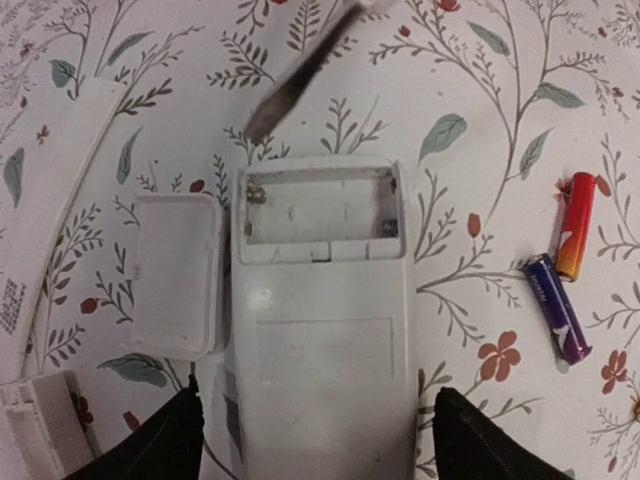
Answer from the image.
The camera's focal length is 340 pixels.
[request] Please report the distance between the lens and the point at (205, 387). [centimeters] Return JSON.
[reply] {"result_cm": 10.7}
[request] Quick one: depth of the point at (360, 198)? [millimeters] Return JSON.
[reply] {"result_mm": 114}
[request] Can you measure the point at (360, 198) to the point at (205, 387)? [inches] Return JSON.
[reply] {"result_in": 3.4}
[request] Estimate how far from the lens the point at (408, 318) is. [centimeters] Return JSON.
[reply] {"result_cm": 9.1}
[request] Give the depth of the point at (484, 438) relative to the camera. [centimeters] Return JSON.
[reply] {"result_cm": 6.3}
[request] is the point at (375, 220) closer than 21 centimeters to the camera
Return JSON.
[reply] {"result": true}
